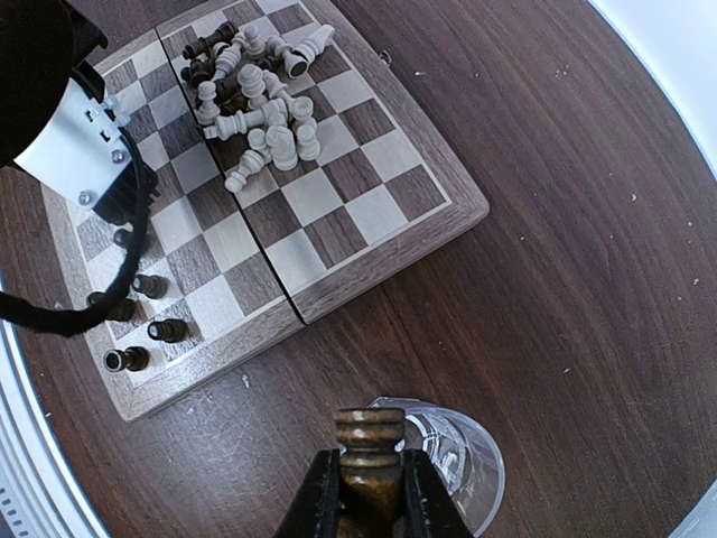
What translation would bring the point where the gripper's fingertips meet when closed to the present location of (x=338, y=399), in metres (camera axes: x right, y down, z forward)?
(-0.018, 0.034, 0.149)

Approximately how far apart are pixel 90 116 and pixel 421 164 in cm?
20.0

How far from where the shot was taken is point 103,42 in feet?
0.461

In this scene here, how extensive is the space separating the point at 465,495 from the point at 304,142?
21.8 centimetres

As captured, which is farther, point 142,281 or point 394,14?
point 394,14

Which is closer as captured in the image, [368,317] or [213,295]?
[213,295]

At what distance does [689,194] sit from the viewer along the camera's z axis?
295 millimetres

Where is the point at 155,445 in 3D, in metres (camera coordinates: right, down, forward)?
(-0.150, 0.129, 0.224)

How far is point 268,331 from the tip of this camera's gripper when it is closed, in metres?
0.142

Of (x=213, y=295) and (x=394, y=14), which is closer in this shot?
(x=213, y=295)

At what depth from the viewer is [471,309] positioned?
0.844 feet

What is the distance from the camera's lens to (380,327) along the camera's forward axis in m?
0.251

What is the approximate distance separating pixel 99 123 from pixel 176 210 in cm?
9.7

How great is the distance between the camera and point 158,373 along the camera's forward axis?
0.211m

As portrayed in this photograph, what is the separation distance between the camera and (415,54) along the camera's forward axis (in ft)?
0.960

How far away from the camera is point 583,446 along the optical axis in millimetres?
244

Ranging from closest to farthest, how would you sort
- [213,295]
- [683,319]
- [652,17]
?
[213,295] → [683,319] → [652,17]

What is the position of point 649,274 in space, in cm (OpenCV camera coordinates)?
(25.5, 0.7, 27.4)

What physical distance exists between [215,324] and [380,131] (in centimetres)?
16.6

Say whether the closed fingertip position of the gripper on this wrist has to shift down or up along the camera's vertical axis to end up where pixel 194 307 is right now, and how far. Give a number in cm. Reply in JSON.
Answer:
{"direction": "up", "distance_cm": 2.9}

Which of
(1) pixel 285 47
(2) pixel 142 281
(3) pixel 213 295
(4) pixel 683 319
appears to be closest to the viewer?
(2) pixel 142 281

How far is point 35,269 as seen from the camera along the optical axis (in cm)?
23.8

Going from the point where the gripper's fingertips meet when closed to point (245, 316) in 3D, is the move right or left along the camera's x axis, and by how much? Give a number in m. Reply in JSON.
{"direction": "left", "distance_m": 0.073}

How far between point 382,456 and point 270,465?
0.623 feet

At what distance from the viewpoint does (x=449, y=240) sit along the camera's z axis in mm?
243

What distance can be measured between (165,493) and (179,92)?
30.0 centimetres

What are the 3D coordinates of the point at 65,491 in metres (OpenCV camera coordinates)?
(-0.247, 0.186, 0.207)
